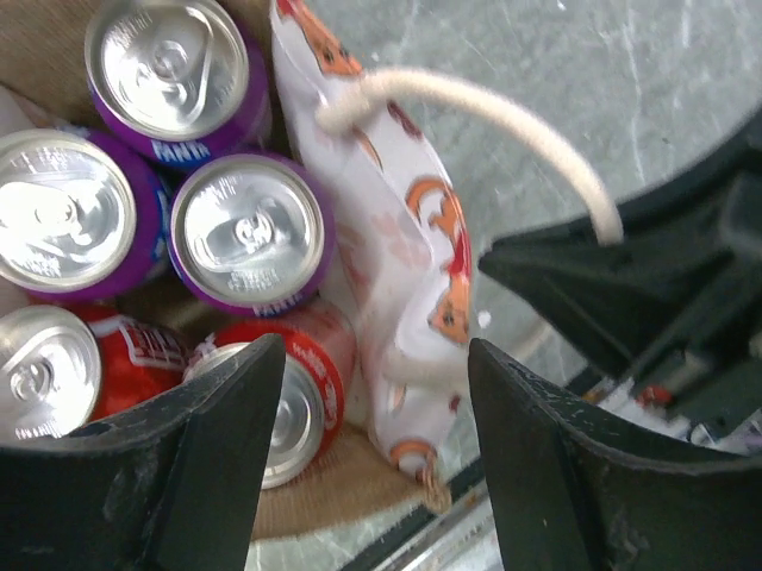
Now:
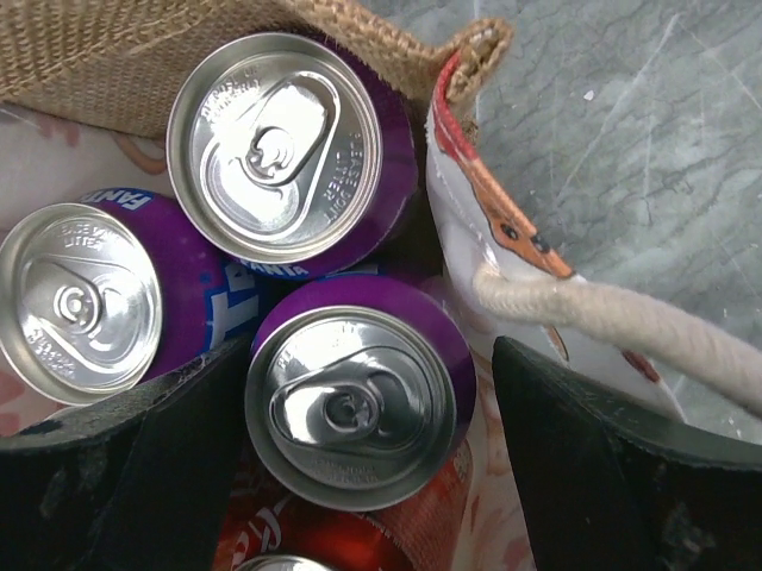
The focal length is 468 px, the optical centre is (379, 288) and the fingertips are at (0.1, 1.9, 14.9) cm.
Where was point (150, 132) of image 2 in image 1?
[40, 91]
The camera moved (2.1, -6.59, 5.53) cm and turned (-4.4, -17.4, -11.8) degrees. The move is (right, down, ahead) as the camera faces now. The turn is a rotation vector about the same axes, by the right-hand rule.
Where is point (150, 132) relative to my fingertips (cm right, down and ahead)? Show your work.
Same point in image 1: (40, 91)
Lens distortion: small
Corrected for the turn = (40, 91) rotated by (4.4, 17.4, 11.8) degrees = (257, 33)
Shift in x = 257 − 150 = 107 px
Pixels from centre = 257 − 379 = -122 px
Depth = (focal length × move right − pixels from centre × move ahead) ÷ shift = (468 × 2.1 − (-122) × 5.53) ÷ 107 = (982.8 − (-674.66)) ÷ 107 = 1657.46 ÷ 107 = 15.5 cm
Right of the camera = (x − centre x) × depth ÷ focal length = (150 − 379) × 15.5 ÷ 468 = -7.6 cm
Down from the camera = (y − centre y) × depth ÷ focal length = (132 − 288) × 15.5 ÷ 468 = -5.2 cm
From the fingertips = (right, down, depth) − fingertips = (-7.6, -5.2, 15.5) − (0.1, 1.9, 14.9) = (-7.7, -7.1, 0.6) cm
If I closed now, would that point be between the fingertips? no
